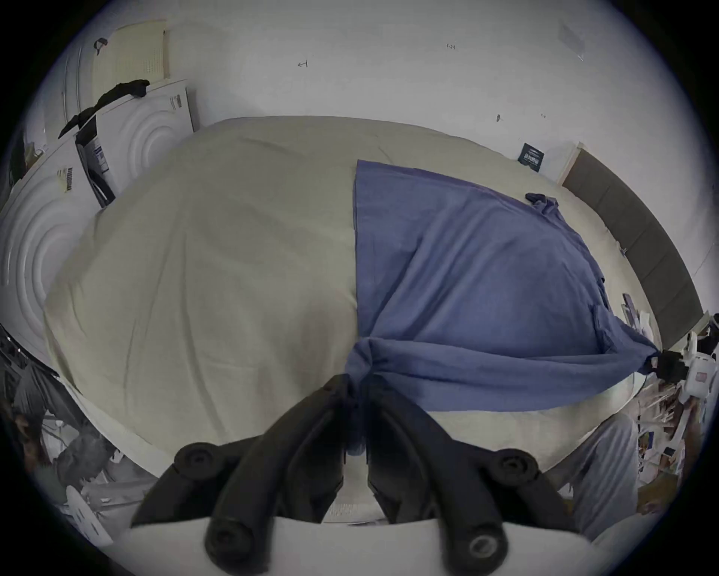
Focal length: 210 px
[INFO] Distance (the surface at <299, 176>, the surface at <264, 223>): 14.2 cm
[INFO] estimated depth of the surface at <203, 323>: 18.1 cm
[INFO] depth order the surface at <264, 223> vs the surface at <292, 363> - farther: the surface at <264, 223>
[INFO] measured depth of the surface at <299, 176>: 34.2 cm
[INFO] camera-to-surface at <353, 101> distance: 73.5 cm
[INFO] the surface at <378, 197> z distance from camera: 30.7 cm
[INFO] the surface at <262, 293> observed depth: 20.7 cm
